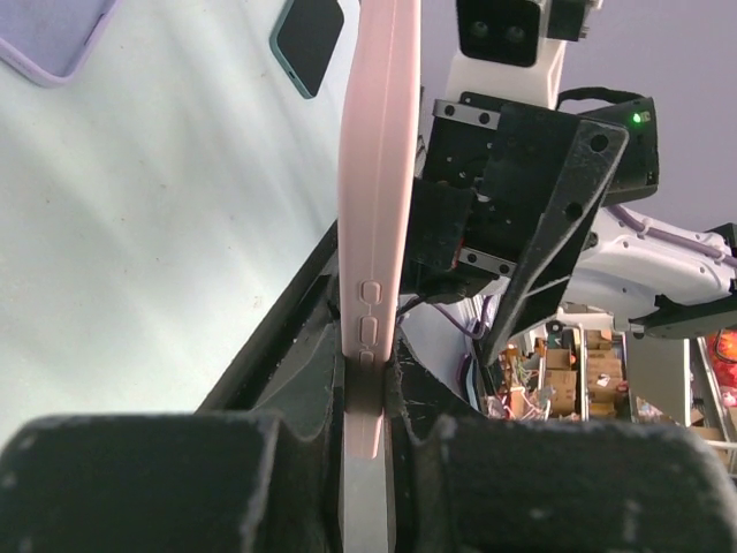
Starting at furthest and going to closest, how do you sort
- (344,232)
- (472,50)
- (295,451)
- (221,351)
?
(221,351) → (472,50) → (344,232) → (295,451)

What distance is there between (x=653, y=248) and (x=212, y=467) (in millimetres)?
454

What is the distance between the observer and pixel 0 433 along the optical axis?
213 mm

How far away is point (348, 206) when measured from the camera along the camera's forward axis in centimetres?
8.4

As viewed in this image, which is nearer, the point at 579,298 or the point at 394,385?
the point at 394,385

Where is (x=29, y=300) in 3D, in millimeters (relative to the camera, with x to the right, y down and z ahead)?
(-175, 10, 227)

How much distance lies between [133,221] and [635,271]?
41.8cm

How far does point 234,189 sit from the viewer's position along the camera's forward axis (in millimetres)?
363

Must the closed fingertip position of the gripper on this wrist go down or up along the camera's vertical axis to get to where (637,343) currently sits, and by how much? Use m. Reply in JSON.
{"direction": "down", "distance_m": 0.132}

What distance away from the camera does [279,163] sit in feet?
1.371

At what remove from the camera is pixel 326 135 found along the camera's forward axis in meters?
0.495

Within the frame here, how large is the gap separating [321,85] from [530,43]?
321 millimetres

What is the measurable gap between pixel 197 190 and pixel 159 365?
128 mm

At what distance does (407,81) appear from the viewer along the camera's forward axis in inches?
3.01

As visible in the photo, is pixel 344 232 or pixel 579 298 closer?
pixel 344 232

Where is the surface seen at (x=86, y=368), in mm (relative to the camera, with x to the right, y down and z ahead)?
(-161, 50, 251)

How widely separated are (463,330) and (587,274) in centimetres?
43.7

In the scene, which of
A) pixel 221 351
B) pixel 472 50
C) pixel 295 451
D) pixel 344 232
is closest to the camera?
pixel 295 451

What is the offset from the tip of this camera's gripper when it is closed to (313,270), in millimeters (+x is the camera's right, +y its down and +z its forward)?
(-58, -28, 312)

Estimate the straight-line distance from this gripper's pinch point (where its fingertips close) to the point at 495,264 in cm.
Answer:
14.0

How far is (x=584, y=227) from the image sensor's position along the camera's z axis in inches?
8.74

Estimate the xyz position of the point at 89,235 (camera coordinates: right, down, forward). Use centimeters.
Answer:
(-16.3, -2.6, 25.6)

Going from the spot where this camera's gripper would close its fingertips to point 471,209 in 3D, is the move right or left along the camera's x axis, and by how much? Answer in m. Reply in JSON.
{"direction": "right", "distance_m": 0.059}

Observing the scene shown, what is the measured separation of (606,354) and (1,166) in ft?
15.858

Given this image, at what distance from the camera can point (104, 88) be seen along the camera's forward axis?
26.9cm

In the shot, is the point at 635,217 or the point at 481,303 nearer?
the point at 635,217

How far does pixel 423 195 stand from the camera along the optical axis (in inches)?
10.26
